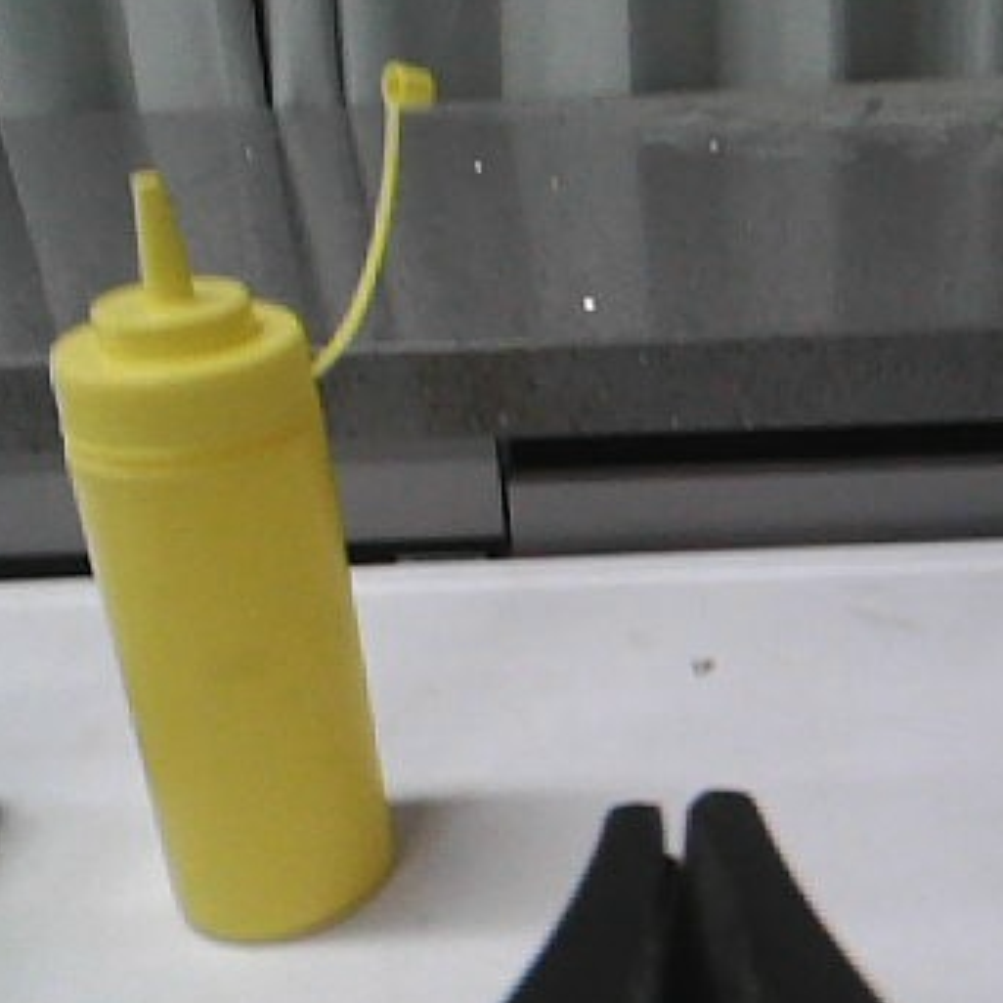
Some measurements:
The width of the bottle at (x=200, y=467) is 2 in.
